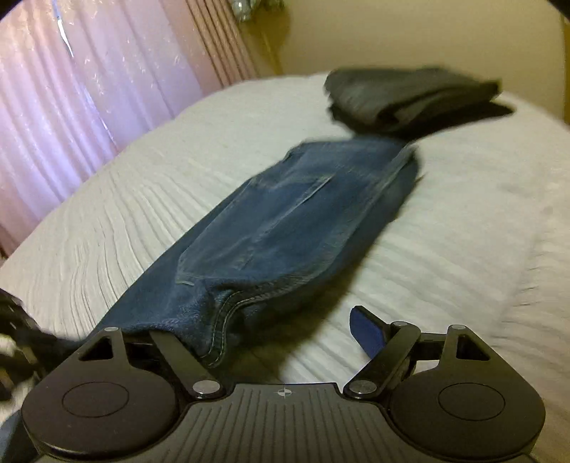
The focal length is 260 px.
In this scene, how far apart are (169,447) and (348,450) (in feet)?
0.107

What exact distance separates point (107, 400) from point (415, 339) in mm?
92

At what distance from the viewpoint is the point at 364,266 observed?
19.6 cm

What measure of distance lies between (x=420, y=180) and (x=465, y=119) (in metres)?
0.220

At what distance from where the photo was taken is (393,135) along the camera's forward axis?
13.72 inches

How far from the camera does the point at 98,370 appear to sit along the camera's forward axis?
5.3 centimetres

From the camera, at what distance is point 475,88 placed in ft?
1.023

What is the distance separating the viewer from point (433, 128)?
13.56 inches

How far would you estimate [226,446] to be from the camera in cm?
3.8

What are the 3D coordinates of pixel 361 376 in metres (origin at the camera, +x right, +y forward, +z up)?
(0.020, 0.060, -0.032)

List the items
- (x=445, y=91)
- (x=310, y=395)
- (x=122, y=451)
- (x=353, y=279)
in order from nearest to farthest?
1. (x=122, y=451)
2. (x=310, y=395)
3. (x=353, y=279)
4. (x=445, y=91)

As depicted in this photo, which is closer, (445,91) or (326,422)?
(326,422)

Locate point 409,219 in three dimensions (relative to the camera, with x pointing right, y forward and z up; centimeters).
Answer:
(11.6, 22.9, 2.8)

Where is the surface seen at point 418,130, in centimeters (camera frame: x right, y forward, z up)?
(20.6, 34.4, 18.2)

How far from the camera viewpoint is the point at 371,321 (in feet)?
0.352

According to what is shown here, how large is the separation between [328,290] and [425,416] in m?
0.143

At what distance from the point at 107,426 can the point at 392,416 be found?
0.059m

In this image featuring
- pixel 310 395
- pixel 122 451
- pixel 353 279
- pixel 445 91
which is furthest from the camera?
pixel 445 91

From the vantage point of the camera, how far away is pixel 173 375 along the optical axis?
0.062 m

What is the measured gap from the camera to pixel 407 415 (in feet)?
0.146
